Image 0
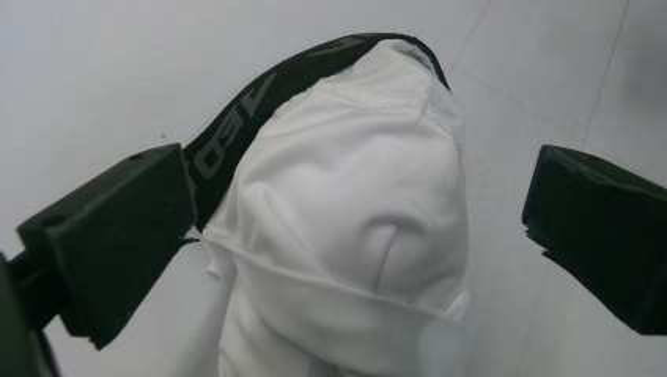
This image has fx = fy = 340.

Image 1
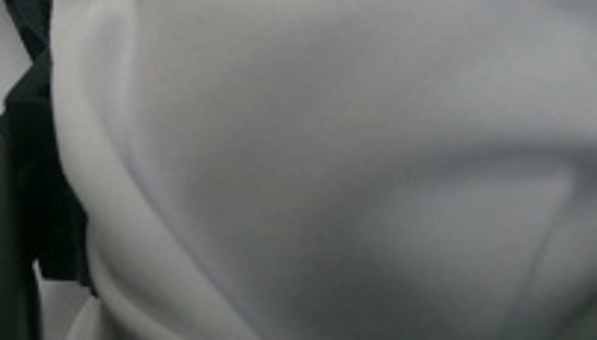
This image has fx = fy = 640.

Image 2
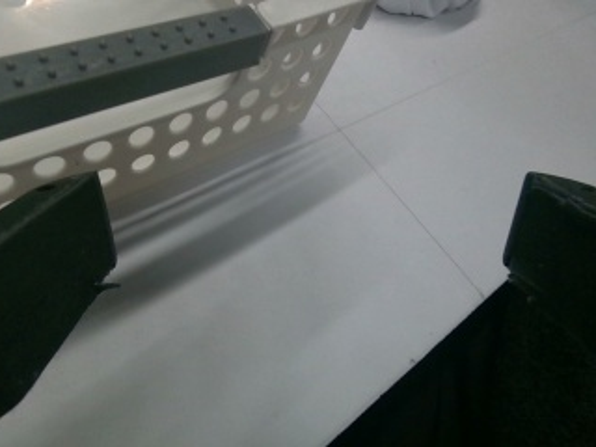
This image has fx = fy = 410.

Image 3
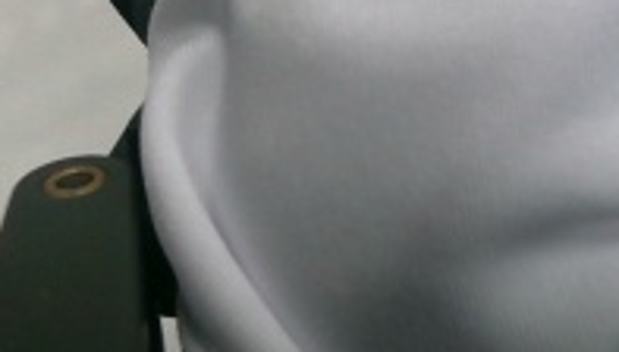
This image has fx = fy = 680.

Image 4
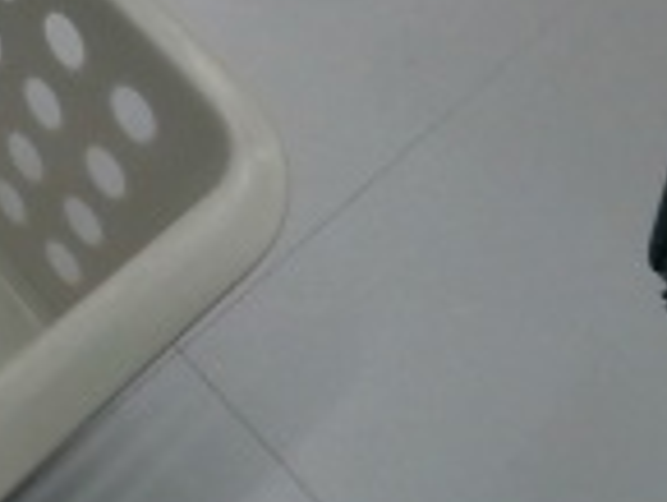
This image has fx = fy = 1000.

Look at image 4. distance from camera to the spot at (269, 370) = 8.1 inches
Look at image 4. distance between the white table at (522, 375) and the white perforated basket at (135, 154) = 4.6 inches
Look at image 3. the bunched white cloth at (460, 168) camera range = 2.4 inches
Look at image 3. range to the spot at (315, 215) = 2.7 inches
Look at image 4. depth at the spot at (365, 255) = 8.9 inches
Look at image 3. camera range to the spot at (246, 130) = 2.8 inches
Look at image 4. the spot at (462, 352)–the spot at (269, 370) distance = 1.7 inches
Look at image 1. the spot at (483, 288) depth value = 2.4 inches
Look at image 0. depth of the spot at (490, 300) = 6.3 inches
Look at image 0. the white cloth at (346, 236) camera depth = 3.4 inches
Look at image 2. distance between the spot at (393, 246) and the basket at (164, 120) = 4.4 inches
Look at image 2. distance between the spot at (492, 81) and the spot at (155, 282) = 9.7 inches
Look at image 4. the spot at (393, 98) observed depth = 9.8 inches
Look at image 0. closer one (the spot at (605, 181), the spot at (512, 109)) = the spot at (605, 181)
